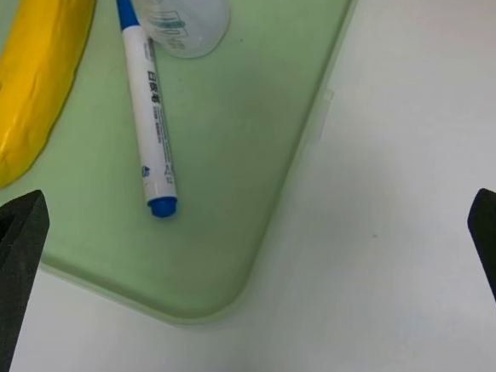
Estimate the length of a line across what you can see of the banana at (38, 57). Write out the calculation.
Real size ≈ 4.0 cm
Edges: (2, 50), (77, 66)
Size in pixels = sqrt((77 - 2)^2 + (66 - 50)^2) = 77 px
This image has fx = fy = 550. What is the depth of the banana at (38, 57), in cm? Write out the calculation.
Distance = focal length * real size / size in pixels = 550 * 4.0 / 77 = 28.6 cm
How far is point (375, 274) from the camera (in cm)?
27.1
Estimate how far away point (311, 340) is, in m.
0.27
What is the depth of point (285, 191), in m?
0.29
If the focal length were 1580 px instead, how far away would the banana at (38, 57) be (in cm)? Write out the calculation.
Distance = focal length * real size / size in pixels = 1580 * 4.0 / 77 = 82.1 cm
